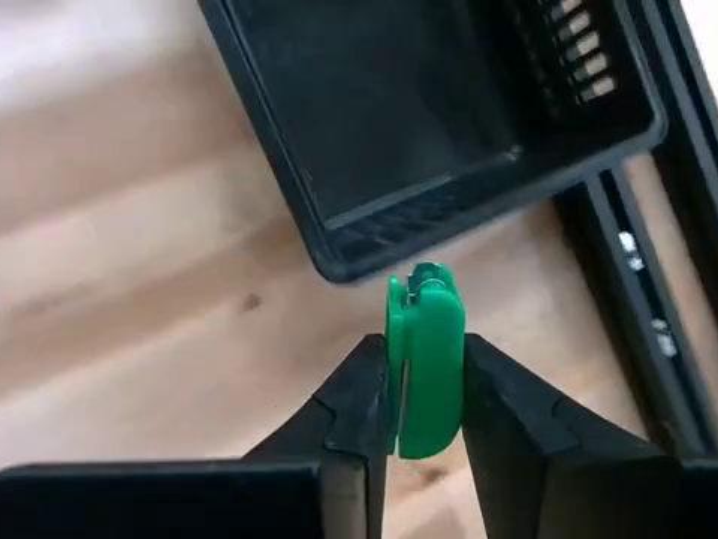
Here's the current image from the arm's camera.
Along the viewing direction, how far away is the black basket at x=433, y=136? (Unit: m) ~0.175 m
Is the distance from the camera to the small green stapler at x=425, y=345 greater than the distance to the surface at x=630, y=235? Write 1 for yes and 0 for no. 0
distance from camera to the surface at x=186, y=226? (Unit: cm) ~14.4 cm
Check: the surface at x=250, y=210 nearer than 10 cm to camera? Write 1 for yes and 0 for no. 0
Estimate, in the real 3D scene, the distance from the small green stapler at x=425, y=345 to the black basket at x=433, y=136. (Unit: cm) ~10.5 cm
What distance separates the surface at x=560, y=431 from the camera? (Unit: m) ~0.063 m
